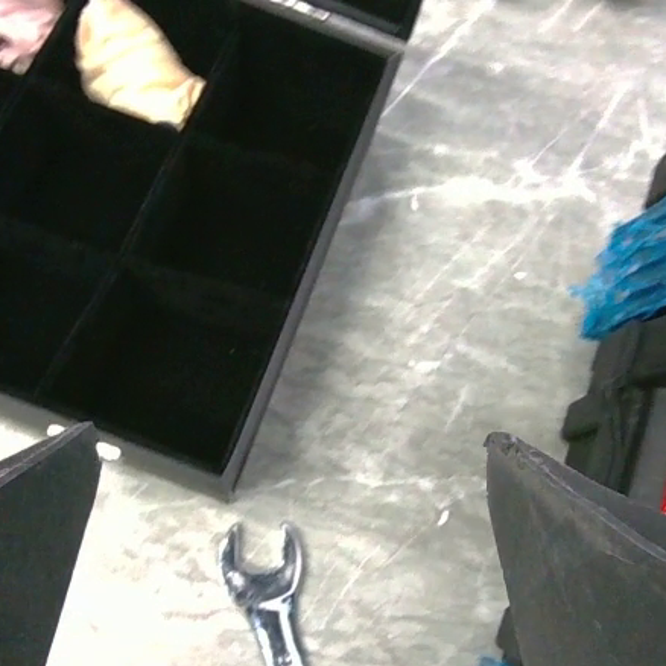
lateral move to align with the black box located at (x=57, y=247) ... 116 millimetres left
